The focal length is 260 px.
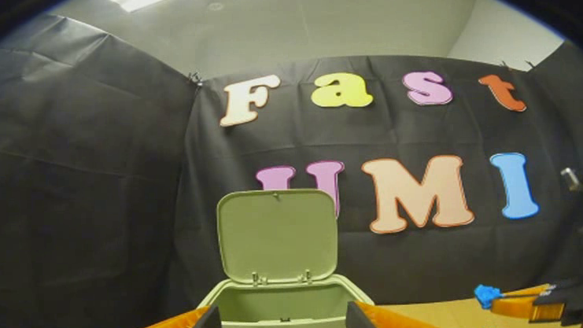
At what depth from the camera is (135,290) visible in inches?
23.67

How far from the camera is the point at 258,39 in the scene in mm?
1590

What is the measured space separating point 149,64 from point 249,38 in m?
0.957

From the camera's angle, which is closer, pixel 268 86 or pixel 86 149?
pixel 86 149

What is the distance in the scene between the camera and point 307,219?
1.282 ft

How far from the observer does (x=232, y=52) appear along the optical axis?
1.606m

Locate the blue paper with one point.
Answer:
(485, 294)

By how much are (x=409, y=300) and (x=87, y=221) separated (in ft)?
3.461

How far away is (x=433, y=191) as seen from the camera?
27.33 inches

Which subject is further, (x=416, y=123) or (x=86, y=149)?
(x=416, y=123)

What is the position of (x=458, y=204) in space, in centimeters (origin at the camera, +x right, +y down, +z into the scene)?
(53.7, 11.7, 65.9)

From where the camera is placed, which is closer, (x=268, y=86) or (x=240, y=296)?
(x=240, y=296)

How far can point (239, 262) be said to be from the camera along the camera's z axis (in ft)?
1.220

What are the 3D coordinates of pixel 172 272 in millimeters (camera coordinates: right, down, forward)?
(-474, 467, 807)

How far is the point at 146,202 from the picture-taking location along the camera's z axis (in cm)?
75.9

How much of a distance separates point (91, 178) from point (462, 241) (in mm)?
1172

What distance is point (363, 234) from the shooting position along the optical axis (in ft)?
2.433

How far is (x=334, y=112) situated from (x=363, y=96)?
13.6 cm
